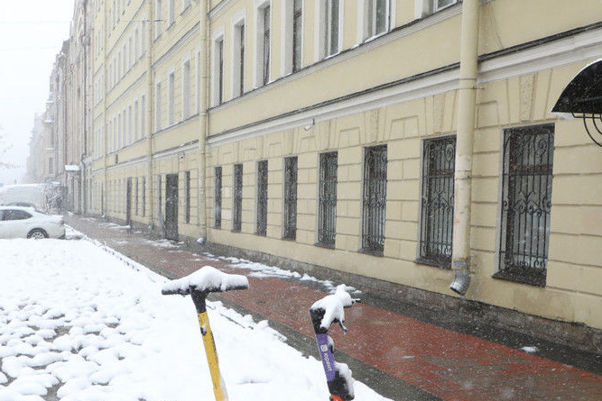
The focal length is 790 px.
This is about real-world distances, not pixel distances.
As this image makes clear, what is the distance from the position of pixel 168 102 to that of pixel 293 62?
13.3m

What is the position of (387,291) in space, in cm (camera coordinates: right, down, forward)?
(140, 150, 1317)

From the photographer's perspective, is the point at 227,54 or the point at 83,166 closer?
the point at 227,54

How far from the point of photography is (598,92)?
330 inches

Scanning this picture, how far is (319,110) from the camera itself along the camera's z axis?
16.1m

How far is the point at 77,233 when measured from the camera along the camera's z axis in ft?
105

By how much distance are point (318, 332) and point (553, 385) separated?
4285 mm

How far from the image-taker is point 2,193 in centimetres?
5516

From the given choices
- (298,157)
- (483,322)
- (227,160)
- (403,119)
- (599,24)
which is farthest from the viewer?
(227,160)

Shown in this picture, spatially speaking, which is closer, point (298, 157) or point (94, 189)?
point (298, 157)

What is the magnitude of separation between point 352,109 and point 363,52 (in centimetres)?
101

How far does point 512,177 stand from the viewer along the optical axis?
415 inches

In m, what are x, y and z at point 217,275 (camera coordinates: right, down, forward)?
(-0.43, 0.39, 4.09)

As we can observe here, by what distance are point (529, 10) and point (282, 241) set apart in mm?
9017

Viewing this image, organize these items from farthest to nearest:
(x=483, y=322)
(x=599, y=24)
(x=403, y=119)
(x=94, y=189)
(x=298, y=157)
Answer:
(x=94, y=189), (x=298, y=157), (x=403, y=119), (x=483, y=322), (x=599, y=24)

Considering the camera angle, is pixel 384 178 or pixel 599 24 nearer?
pixel 599 24

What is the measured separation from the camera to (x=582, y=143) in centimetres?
917

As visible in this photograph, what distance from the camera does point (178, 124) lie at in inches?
1125

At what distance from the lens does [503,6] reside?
10.7 m

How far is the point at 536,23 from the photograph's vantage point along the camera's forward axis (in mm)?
10066

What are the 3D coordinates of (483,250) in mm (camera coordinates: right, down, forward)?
(2364, 679, 10779)

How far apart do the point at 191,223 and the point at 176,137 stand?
4.28 metres

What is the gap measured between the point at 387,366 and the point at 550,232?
2.89 meters
